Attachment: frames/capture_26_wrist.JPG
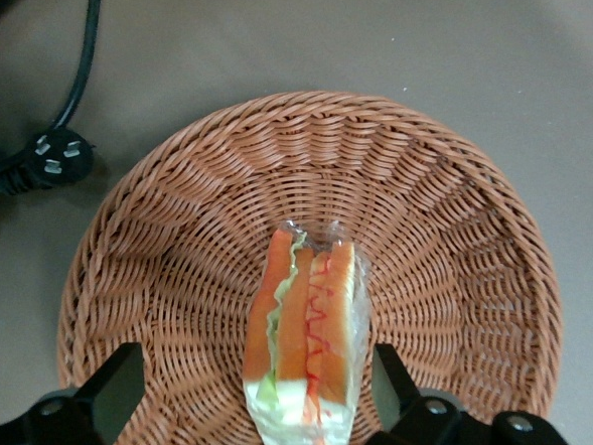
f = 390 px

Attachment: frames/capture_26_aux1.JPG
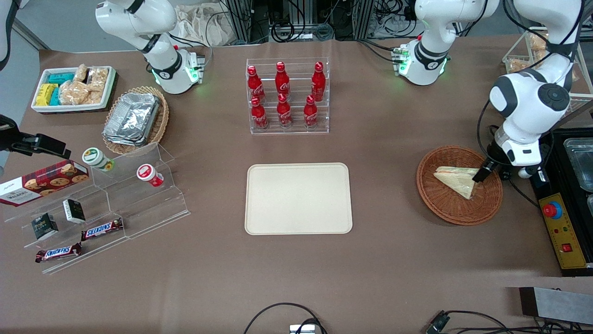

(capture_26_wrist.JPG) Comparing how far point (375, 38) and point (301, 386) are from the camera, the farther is point (375, 38).
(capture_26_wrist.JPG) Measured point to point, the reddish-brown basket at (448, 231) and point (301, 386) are 16.8 cm apart.
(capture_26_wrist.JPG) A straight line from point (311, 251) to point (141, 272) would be 10.8 cm long.
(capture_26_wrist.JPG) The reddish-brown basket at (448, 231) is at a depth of 26.8 cm.
